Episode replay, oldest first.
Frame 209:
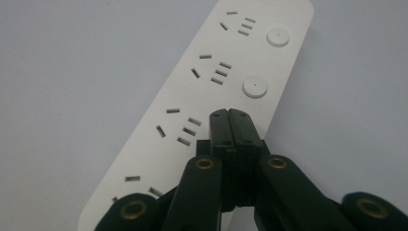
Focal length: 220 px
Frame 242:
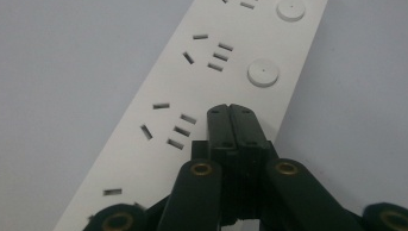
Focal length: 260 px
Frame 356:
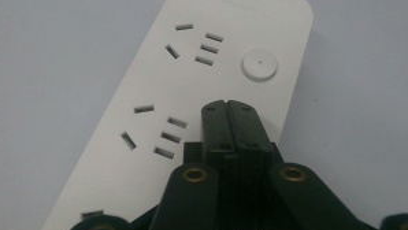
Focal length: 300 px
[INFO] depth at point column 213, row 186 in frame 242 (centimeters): 6.2
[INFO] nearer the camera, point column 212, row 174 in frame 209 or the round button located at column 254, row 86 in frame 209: point column 212, row 174 in frame 209
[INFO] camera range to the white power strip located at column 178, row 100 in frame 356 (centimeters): 11.7
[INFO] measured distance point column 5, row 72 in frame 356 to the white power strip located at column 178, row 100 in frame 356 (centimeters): 10.5
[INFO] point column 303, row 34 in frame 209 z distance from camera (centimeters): 14.6
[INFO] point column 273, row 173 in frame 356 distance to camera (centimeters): 6.9
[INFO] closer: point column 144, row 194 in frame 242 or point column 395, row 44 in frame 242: point column 144, row 194 in frame 242
